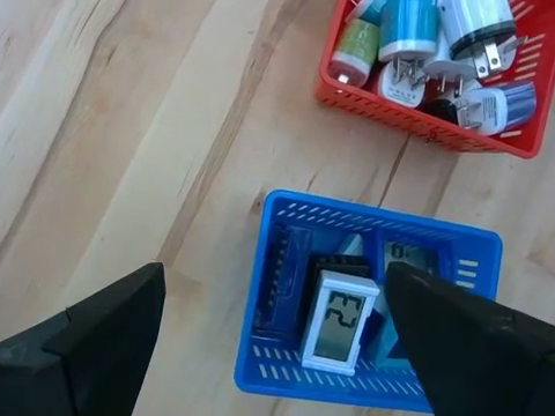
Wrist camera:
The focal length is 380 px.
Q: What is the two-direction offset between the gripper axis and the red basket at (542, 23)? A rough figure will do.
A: right by 20 cm, up by 9 cm
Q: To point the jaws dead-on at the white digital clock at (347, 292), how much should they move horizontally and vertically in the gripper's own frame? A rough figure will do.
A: right by 5 cm, down by 7 cm
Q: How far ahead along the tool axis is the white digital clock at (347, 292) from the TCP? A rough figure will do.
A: 10 cm
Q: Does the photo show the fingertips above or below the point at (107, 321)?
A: above
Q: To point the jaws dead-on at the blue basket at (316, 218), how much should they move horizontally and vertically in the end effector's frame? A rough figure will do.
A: right by 4 cm, down by 4 cm
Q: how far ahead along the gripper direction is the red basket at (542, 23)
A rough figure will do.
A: 19 cm
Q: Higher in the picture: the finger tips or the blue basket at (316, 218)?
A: the blue basket at (316, 218)
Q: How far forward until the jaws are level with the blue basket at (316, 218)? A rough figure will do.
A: 14 cm
